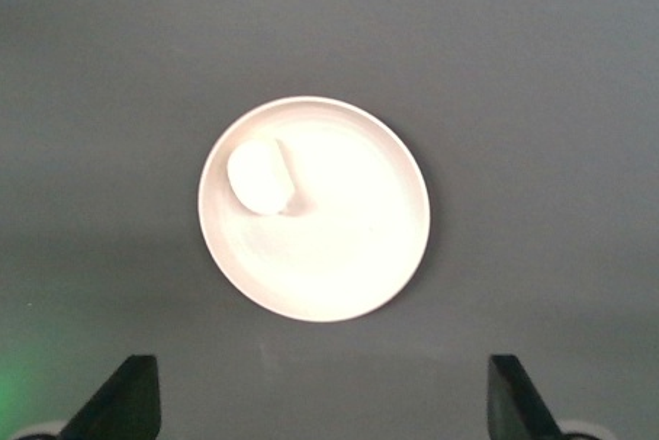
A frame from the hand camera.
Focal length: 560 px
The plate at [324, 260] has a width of 196 millimeters.
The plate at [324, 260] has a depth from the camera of 493 millimeters.
